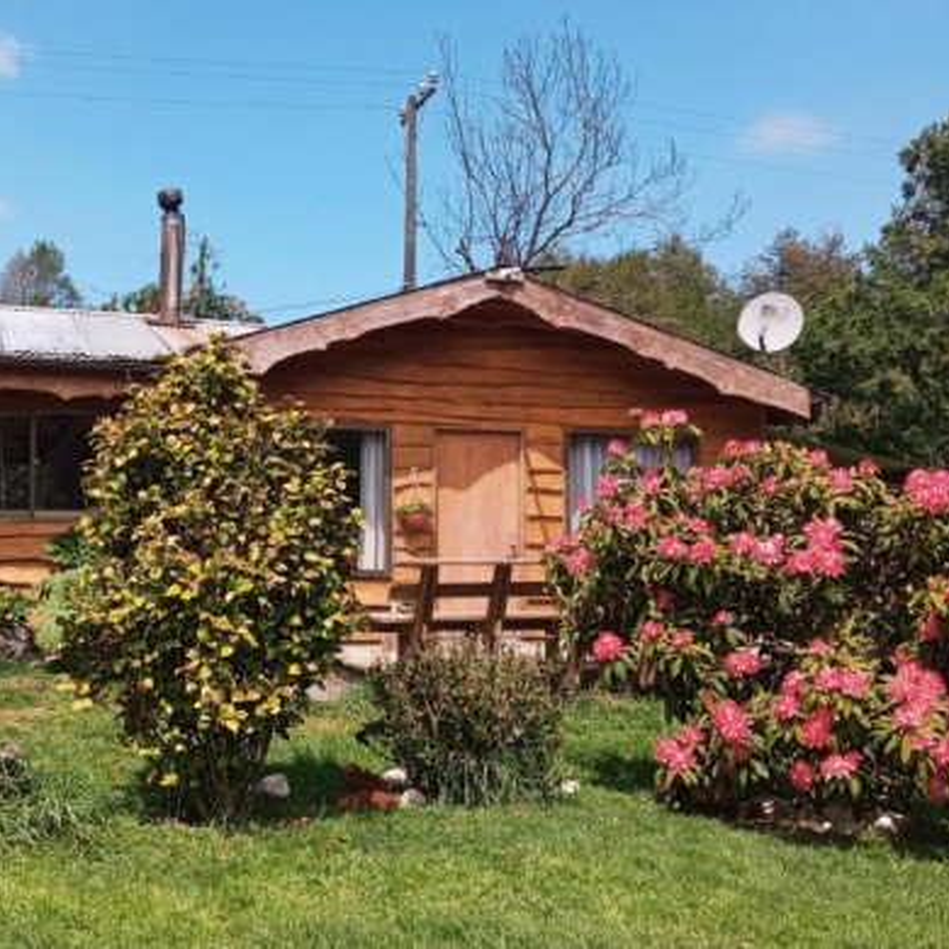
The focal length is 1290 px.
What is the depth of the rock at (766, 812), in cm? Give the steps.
Opposite edges: (743, 810), (797, 816)
Real span ~ 29.9 cm
Span in pixels = sqrt((797 - 743)**2 + (816 - 810)**2) = 54 px
Depth = focal length * real span / span in pixels = 1290 * 29.9 / 54 = 714.3 cm
